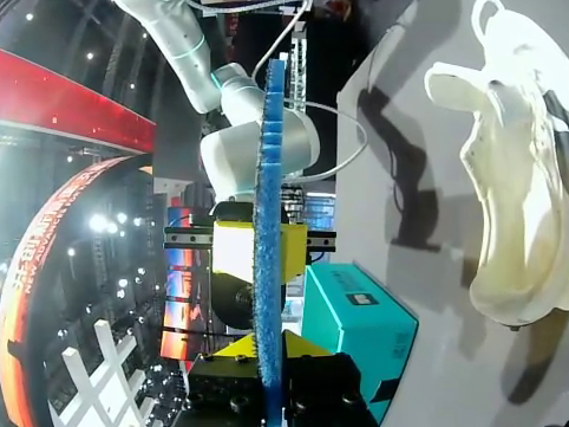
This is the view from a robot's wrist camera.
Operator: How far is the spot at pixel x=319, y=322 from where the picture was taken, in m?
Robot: 0.71 m
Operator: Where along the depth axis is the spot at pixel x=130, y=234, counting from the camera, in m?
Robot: 5.14 m
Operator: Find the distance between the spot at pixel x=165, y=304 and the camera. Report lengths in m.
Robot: 5.84 m
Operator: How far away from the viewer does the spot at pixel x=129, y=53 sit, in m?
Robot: 4.01 m
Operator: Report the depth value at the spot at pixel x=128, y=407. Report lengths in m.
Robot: 3.70 m
